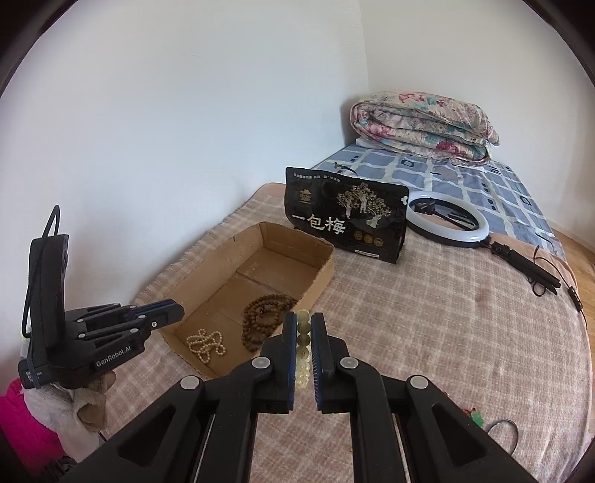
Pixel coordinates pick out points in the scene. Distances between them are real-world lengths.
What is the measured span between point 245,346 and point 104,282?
32.3 cm

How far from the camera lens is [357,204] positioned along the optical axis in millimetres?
374

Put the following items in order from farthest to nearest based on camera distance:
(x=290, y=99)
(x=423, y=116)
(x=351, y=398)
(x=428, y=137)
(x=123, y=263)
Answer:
(x=428, y=137)
(x=423, y=116)
(x=290, y=99)
(x=123, y=263)
(x=351, y=398)

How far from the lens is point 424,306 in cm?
31.5

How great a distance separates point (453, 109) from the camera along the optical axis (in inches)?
26.48

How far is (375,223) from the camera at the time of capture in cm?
37.1

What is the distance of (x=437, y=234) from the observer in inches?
16.26

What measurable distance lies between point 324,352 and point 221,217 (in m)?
0.55

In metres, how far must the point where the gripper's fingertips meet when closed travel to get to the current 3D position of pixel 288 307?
0.21

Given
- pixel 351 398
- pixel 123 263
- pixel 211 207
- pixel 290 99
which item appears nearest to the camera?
pixel 351 398

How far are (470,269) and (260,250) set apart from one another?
420 millimetres

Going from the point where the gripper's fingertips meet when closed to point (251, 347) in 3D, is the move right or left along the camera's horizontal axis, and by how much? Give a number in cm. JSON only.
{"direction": "left", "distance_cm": 6.5}

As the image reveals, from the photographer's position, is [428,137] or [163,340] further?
[428,137]

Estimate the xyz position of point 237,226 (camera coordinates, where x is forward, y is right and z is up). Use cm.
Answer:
(53.8, -14.9, 7.6)

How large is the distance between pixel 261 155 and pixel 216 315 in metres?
0.49

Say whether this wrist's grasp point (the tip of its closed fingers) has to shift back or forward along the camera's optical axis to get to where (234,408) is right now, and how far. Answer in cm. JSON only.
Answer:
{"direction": "back", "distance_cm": 7.8}

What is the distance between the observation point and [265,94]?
1.776 feet

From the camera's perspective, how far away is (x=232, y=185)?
0.57 m

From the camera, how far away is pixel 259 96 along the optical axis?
1.720ft

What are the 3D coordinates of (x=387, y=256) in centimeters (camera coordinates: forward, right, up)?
(39.2, 15.8, 0.2)

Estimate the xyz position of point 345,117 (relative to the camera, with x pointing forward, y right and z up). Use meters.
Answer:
(1.007, 0.237, 0.730)

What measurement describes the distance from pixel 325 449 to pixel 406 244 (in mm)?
390

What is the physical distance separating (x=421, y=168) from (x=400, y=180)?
20.2cm

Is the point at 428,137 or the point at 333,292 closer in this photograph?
the point at 333,292

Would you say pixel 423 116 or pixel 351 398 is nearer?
pixel 351 398

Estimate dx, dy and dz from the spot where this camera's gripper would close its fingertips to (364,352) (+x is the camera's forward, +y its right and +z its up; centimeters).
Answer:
(14.9, 8.6, -8.9)

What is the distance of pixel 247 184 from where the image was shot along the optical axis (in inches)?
24.24
